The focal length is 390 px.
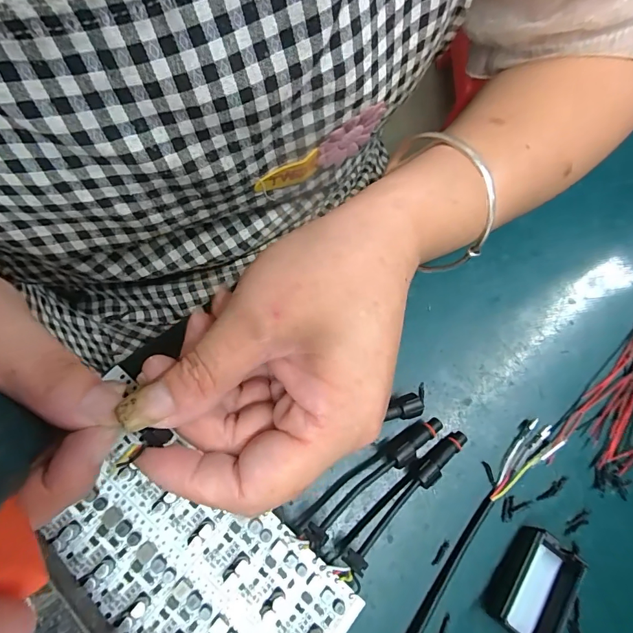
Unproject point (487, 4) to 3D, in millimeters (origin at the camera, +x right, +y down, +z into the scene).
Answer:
(87, -159, 204)

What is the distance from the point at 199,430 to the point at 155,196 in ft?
0.326

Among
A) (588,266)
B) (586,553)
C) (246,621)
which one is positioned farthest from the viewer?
(588,266)

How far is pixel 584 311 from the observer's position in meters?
0.270

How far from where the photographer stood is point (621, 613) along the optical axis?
0.209 meters

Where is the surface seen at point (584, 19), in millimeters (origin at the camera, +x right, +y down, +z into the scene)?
(127, -141, 189)

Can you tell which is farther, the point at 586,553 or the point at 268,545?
the point at 586,553

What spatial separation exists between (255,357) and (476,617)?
0.195 m

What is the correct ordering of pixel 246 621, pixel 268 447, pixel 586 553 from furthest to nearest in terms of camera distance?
pixel 586 553 → pixel 246 621 → pixel 268 447

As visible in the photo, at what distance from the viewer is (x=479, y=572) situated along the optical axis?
0.699 ft

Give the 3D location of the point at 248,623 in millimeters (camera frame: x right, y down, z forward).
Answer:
(-32, 143, 180)

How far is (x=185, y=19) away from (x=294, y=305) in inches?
3.75

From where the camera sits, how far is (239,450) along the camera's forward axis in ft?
0.453

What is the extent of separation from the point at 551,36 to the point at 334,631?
0.313 m

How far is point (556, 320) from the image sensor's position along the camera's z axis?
266mm

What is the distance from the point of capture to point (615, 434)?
0.241 meters

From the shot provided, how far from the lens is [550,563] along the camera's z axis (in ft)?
0.698

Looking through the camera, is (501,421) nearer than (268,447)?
No

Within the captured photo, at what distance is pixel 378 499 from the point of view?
0.720 ft

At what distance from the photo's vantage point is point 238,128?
15.6cm

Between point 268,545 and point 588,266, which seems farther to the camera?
point 588,266

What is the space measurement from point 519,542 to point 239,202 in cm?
23.7

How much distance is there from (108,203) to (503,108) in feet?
0.613
